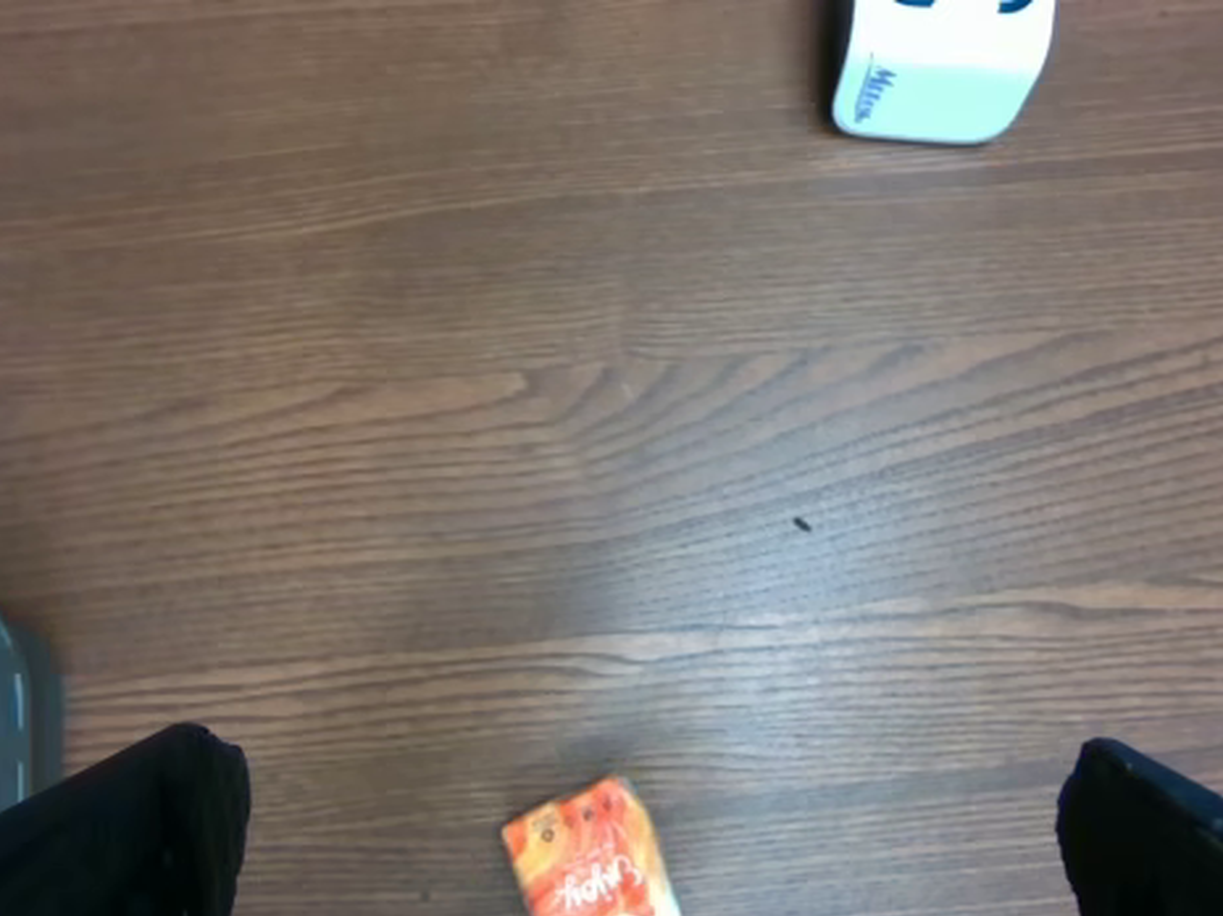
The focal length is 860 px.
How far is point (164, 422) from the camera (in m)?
0.386
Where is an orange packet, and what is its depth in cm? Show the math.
Location: (582, 846)
Opposite edges: (526, 902), (660, 857)
Size in pixels = sqrt((660 - 526)**2 + (902 - 857)**2) = 141 px
Physical size ~ 5.3 cm
Distance = focal length * physical size / size in pixels = 860 * 5.3 / 141 = 32.3 cm
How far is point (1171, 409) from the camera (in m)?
0.401
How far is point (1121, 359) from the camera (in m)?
0.406
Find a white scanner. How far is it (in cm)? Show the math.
Location: (945, 56)
Opposite edges: (840, 72), (1040, 72)
Size in pixels = 1040 - 840 = 200 px
Physical size ~ 8.9 cm
Distance = focal length * physical size / size in pixels = 860 * 8.9 / 200 = 38.3 cm
